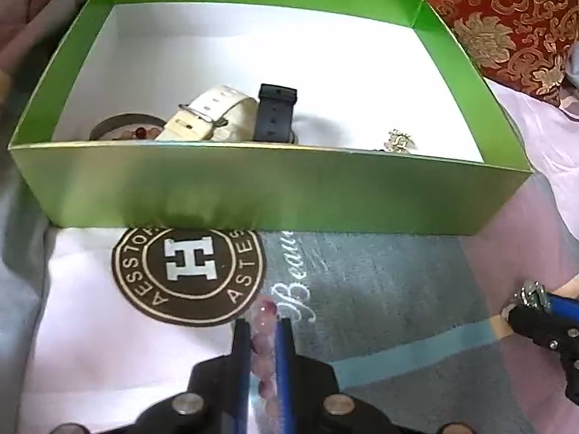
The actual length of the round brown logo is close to 0.08m.
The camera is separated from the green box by 0.31m.
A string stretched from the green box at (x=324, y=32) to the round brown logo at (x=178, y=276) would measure 0.25m.
